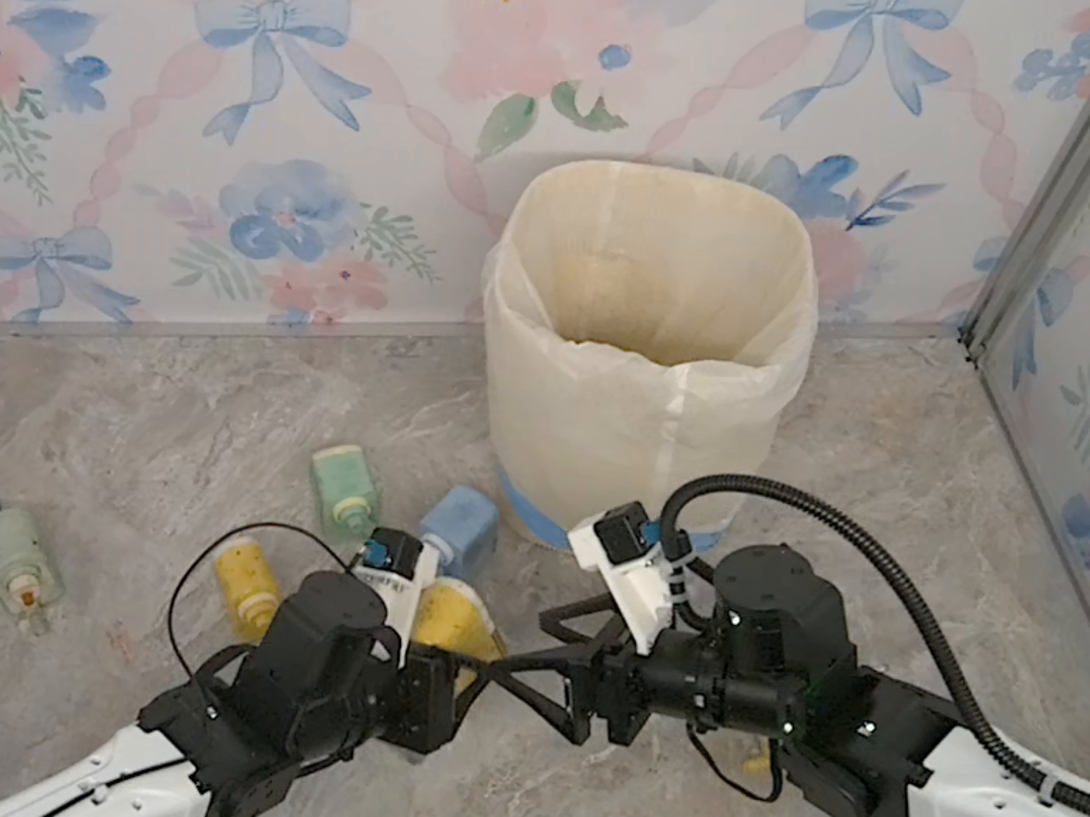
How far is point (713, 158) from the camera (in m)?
1.099
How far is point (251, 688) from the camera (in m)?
0.644
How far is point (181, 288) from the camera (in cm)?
121.8
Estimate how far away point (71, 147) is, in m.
1.077
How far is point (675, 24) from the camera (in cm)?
98.2
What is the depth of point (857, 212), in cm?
114.9
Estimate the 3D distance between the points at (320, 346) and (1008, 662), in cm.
76.2
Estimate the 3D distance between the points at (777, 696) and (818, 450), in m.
0.573
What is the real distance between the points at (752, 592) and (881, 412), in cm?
64.6
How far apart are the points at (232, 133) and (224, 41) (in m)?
0.097
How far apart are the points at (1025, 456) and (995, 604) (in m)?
0.256
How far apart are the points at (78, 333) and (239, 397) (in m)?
0.224
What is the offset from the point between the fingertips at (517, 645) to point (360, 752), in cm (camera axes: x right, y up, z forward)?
-11.0, -6.1, -5.6
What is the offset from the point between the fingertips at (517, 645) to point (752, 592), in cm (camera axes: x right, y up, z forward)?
12.1, 6.0, -15.1
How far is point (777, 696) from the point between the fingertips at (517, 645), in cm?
20.2
